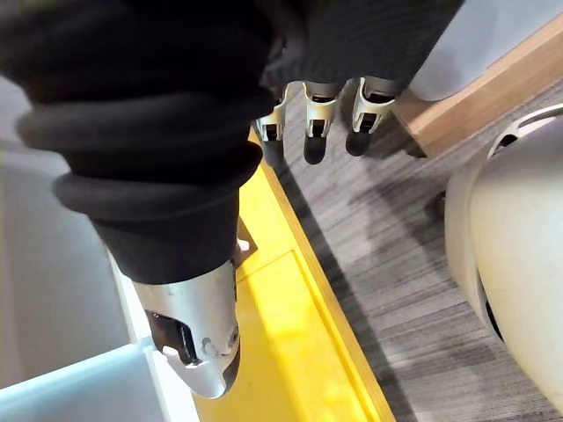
[INFO] the point at (x=527, y=110) depth value (inches): 19
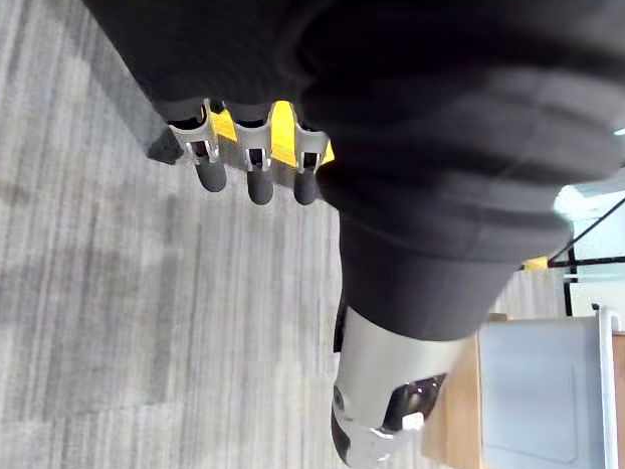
[INFO] the point at (x=71, y=299) depth value (inches): 18
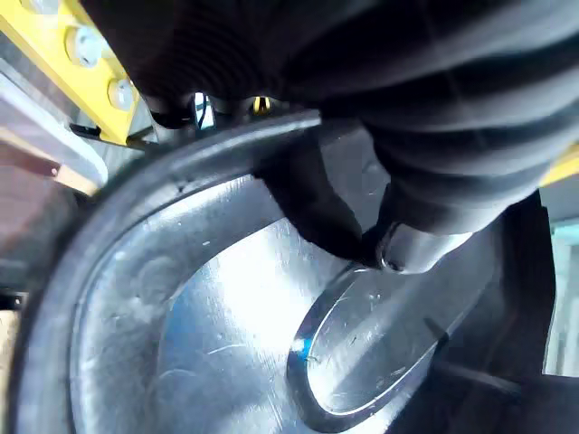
[INFO] the point at (x=191, y=97) depth value (inches): 3
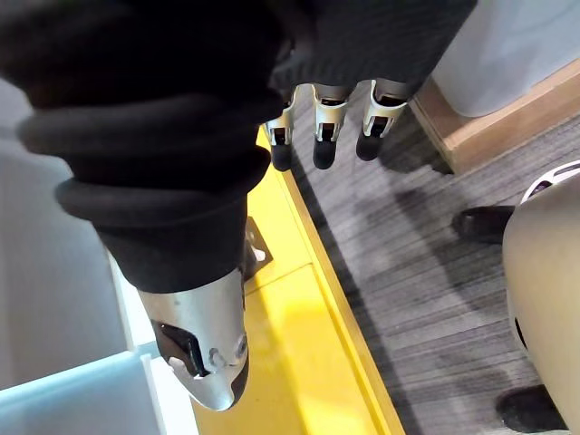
[INFO] the point at (x=304, y=306) depth value (inches): 20
